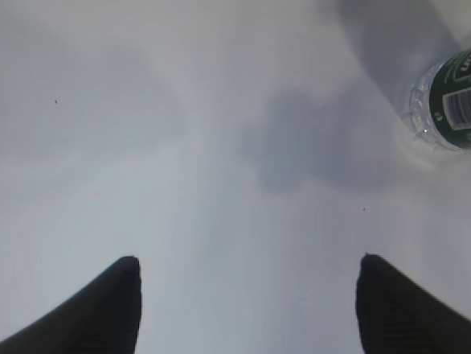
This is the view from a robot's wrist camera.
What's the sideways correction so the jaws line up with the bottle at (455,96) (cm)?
Right by 11.1 cm
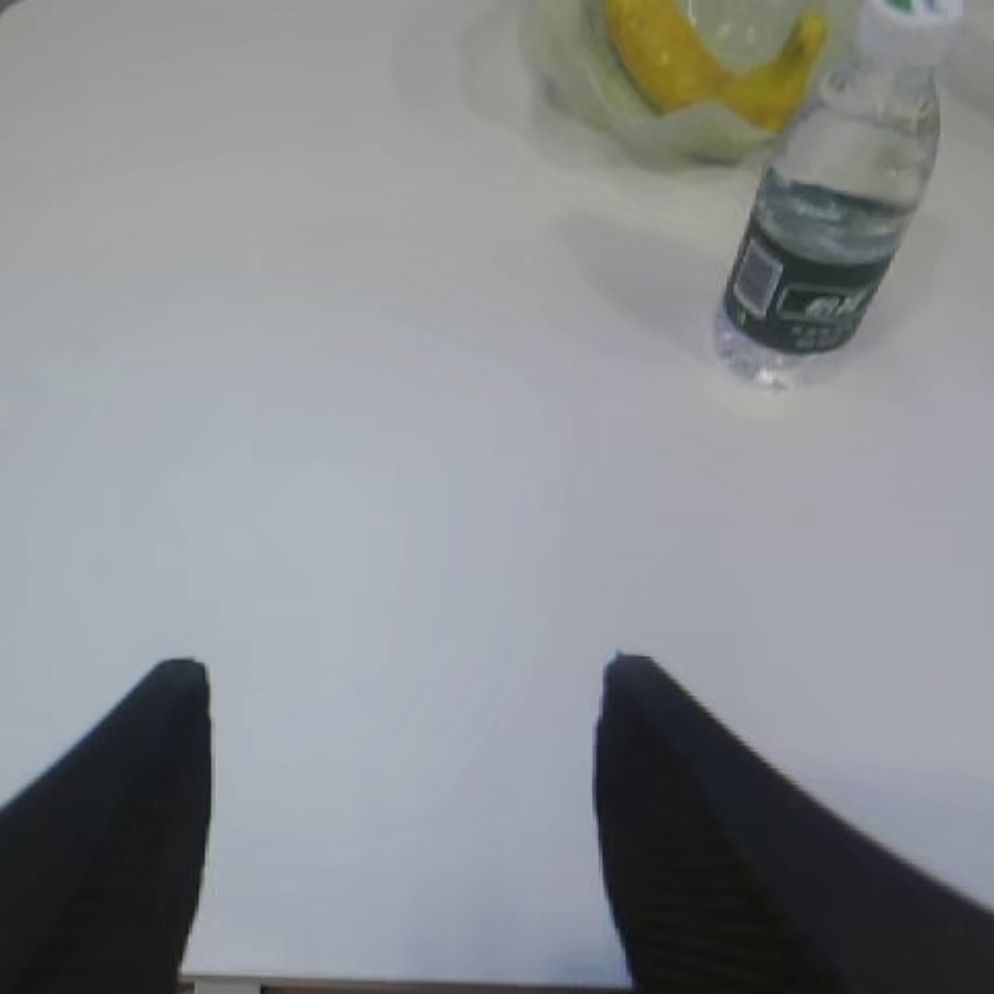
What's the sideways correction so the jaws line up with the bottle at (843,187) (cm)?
Right by 16.5 cm
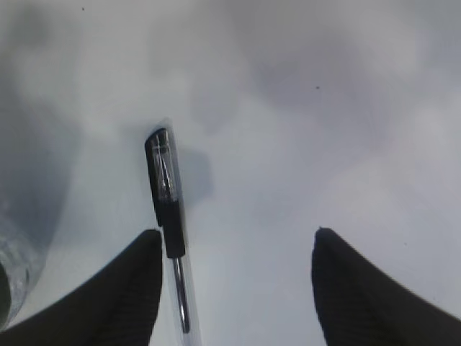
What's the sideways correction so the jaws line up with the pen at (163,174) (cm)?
Left by 3.7 cm
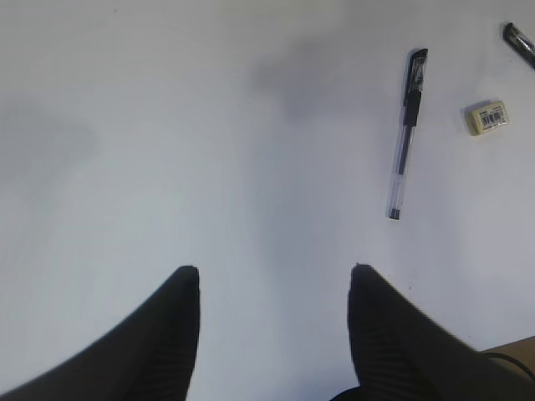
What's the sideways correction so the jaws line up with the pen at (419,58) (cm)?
Right by 12.8 cm
